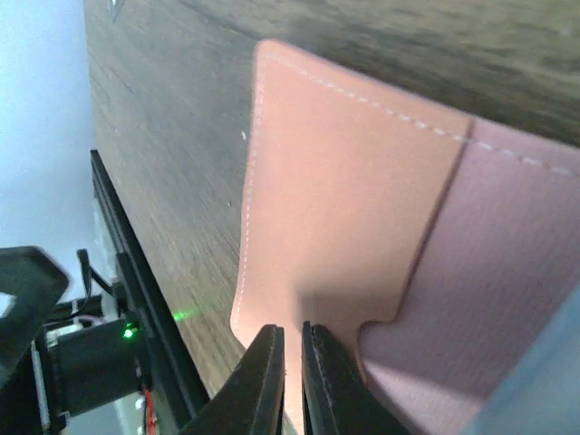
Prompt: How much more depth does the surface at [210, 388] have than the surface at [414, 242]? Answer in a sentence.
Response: The depth of the surface at [210, 388] exceeds that of the surface at [414, 242] by 125 millimeters.

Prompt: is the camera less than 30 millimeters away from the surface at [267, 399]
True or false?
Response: false

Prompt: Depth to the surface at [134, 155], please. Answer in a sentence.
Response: Measured from the camera, the surface at [134, 155] is 255 millimeters away.

